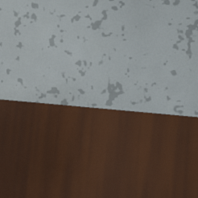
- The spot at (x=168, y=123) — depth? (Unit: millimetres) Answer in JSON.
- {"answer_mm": 143}
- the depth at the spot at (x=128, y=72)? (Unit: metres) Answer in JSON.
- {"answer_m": 0.146}
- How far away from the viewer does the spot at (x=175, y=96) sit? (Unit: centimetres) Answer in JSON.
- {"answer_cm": 14.6}
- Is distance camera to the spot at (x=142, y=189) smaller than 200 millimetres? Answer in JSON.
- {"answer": true}
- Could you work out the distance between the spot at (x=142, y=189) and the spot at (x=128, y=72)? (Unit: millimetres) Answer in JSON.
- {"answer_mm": 58}
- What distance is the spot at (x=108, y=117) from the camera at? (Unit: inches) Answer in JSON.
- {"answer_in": 5.5}
